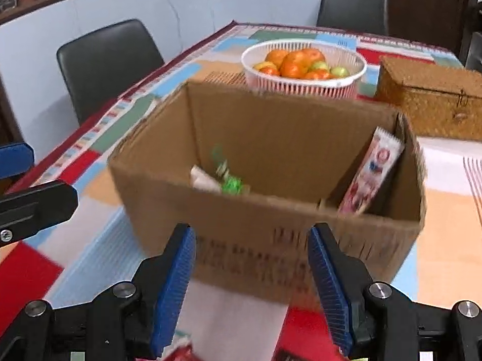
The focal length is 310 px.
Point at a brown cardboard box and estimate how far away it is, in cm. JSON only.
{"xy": [298, 149], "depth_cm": 32.5}
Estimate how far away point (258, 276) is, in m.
0.241
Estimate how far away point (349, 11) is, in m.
1.483
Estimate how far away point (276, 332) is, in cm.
24.6
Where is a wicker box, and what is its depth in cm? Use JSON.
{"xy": [444, 101], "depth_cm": 44.8}
